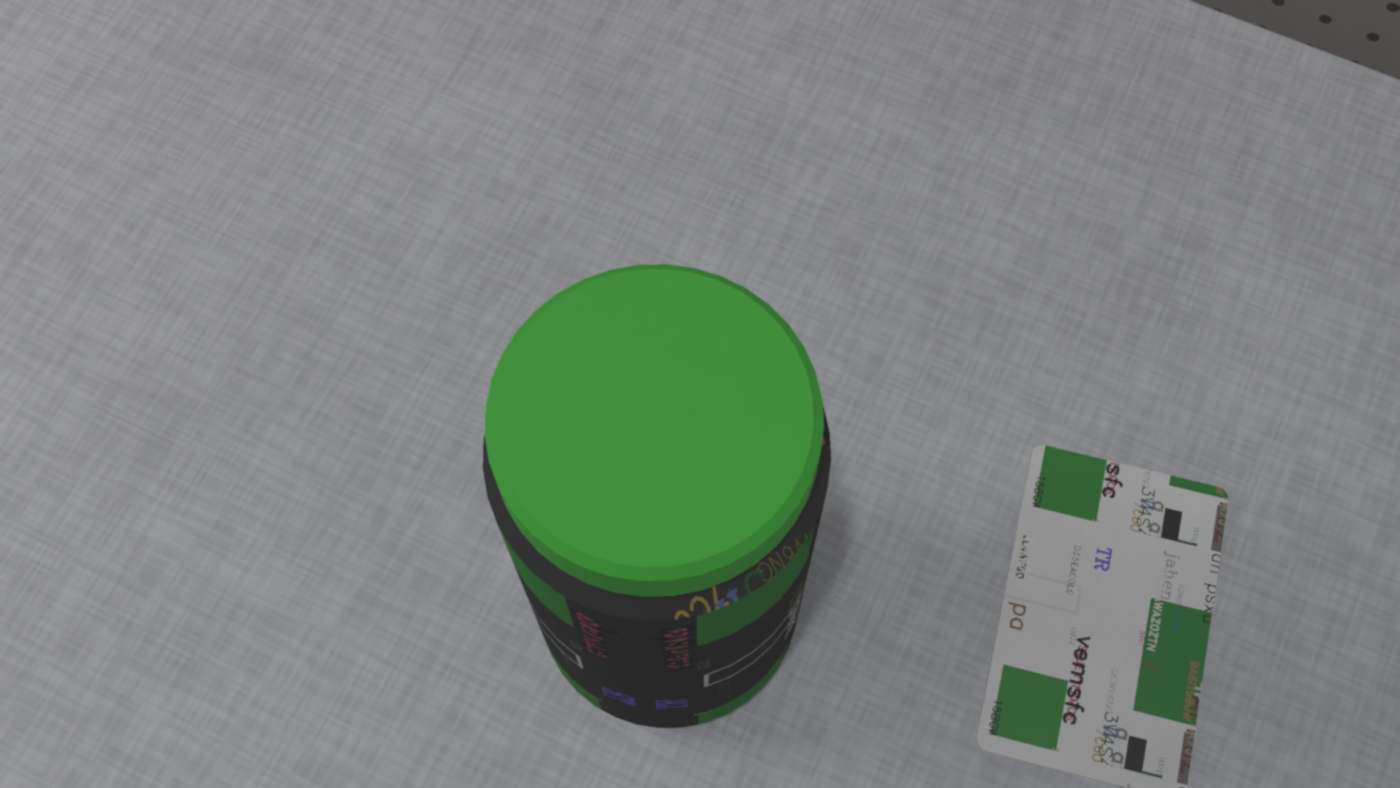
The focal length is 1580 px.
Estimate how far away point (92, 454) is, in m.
0.436
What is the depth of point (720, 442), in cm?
28.6
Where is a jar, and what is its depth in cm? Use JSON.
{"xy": [659, 487], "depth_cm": 28.3}
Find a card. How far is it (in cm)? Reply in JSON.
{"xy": [1105, 621], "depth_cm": 41.7}
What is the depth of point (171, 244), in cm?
46.0
